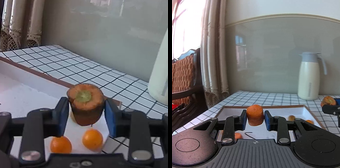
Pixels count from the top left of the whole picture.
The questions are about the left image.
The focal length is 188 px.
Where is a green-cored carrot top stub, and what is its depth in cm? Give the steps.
Location: (86, 103)
Edges: (83, 83), (92, 124)
Span in the image = √((92 - 83)² + (124 - 83)²) = 42 px
Actual span ≈ 3.3 cm
Depth = focal length · actual span / span in the image = 188 · 3.3 / 42 = 14.8 cm
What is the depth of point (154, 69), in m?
0.478
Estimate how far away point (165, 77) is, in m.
0.436
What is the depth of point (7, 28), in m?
0.760
